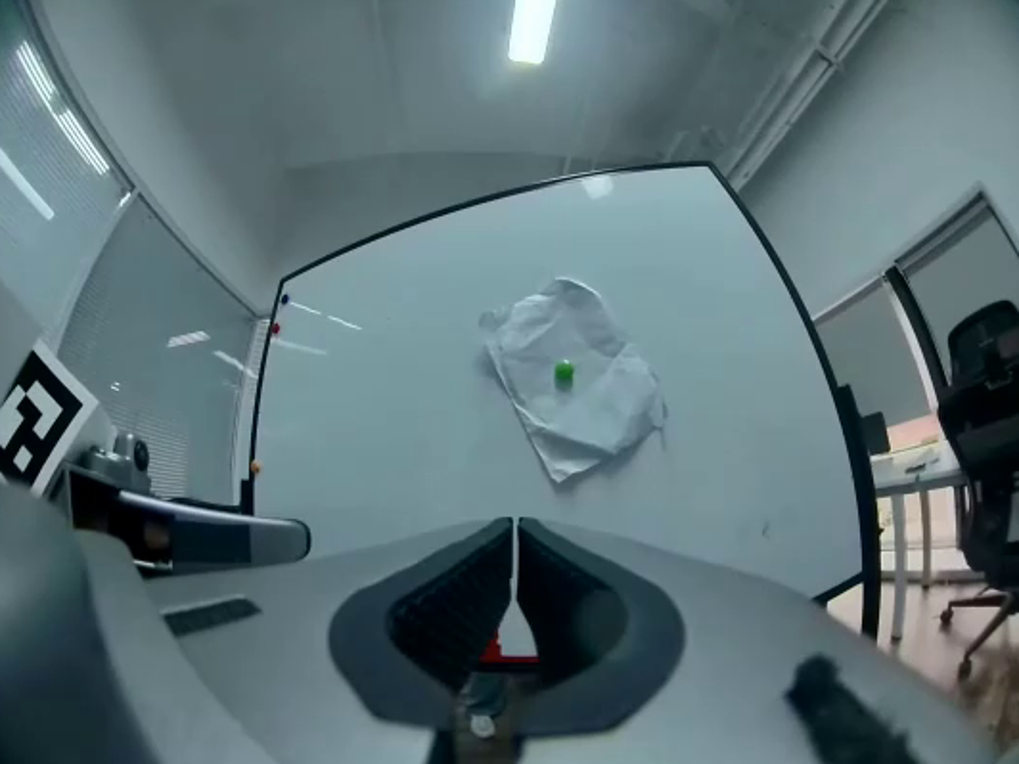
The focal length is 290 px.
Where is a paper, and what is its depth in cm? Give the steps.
Location: (592, 418)
Endpoints: (513, 402), (632, 344)
Size in pixels = √((632 − 513)² + (402 − 344)²) = 132 px
True size ≈ 20.6 cm
Distance from the camera = focal length × true size / size in pixels = 290 × 20.6 / 132 = 45.3 cm
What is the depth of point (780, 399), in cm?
33.5
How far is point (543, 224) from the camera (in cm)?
53.1
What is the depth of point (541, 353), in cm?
47.0
